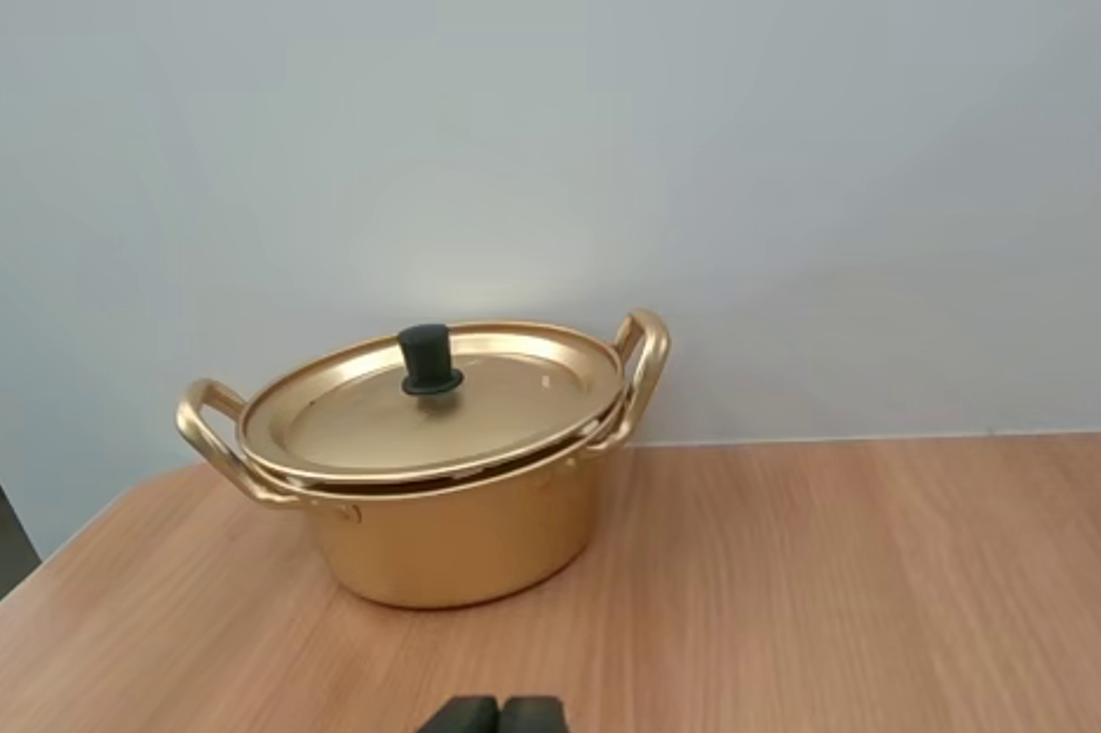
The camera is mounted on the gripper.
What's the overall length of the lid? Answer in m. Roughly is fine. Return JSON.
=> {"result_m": 0.16}
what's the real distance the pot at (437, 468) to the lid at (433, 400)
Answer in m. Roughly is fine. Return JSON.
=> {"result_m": 0.06}
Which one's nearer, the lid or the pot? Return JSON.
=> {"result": "pot"}
